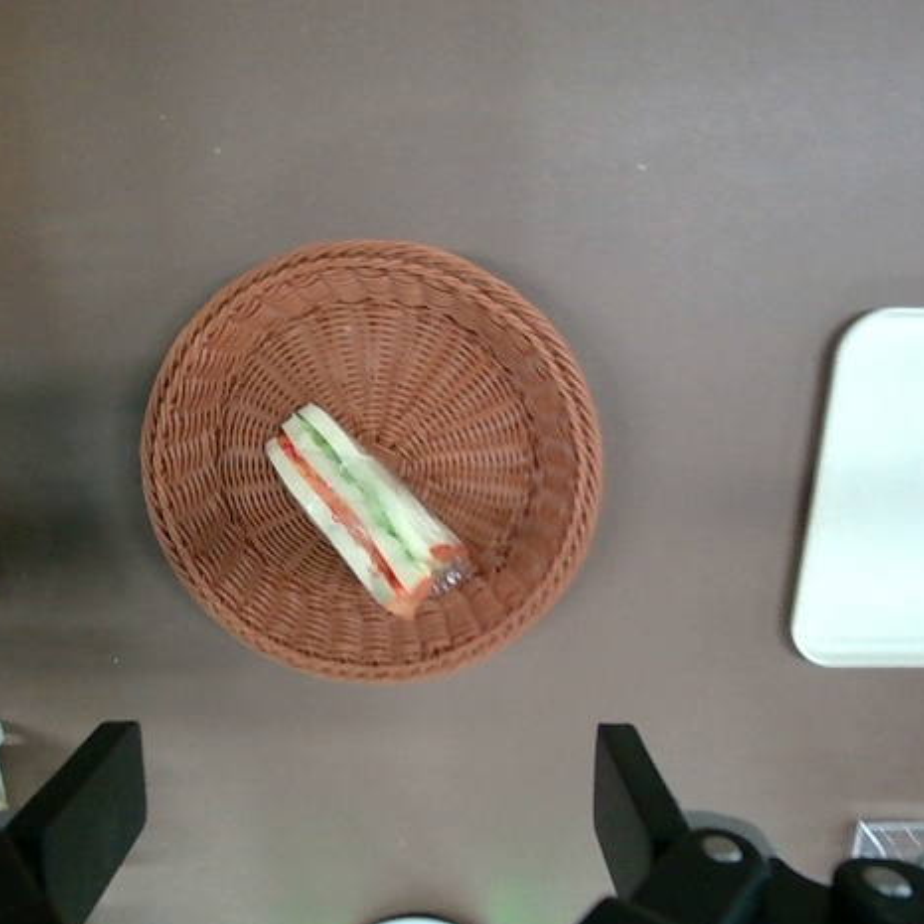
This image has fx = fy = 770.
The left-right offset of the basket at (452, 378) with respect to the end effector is 27mm to the right.
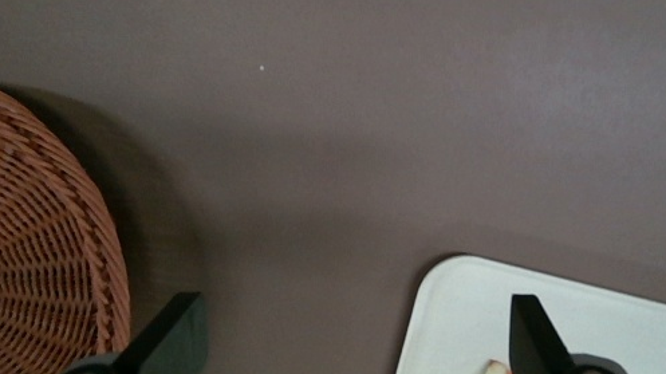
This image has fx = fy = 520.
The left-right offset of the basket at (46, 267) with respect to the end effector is 218mm to the left.
